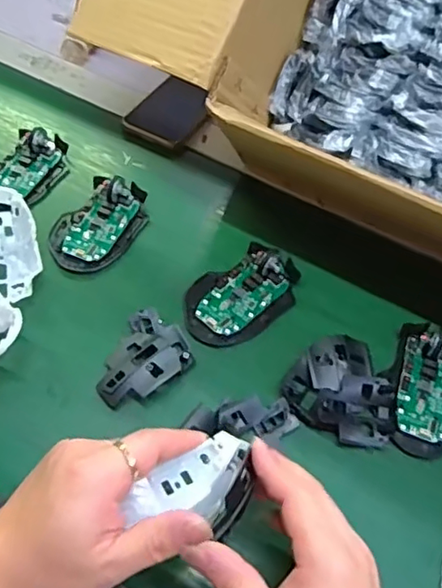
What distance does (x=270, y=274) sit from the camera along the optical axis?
0.530 m

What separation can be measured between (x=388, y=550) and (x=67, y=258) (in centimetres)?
35.4

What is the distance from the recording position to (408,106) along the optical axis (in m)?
0.553

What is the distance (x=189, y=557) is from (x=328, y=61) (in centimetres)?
46.6

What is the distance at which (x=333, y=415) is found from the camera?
0.449 metres

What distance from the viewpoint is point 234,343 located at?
49.9cm

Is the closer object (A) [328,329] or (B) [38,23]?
(A) [328,329]

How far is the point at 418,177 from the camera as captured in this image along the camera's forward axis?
56.6 cm

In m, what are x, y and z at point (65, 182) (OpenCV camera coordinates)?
(-0.161, -0.115, 0.596)

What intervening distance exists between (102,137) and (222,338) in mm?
298

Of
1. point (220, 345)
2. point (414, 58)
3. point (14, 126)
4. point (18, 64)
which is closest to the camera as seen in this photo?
point (220, 345)

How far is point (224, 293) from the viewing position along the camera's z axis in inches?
20.44

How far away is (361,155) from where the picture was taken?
1.845ft

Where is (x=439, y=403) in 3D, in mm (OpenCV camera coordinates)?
(175, 88, 475)

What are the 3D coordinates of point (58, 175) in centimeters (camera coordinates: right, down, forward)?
(-16.8, -12.3, 59.8)

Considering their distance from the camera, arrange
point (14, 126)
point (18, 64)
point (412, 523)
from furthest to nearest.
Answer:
point (18, 64), point (14, 126), point (412, 523)

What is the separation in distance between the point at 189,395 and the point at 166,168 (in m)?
0.277

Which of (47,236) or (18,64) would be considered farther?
(18,64)

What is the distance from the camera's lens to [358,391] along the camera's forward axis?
18.27 inches

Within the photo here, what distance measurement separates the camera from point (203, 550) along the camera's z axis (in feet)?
1.078

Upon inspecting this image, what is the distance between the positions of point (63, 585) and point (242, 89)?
411mm

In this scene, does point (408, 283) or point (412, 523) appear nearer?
point (412, 523)

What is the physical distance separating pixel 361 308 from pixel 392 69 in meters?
0.229
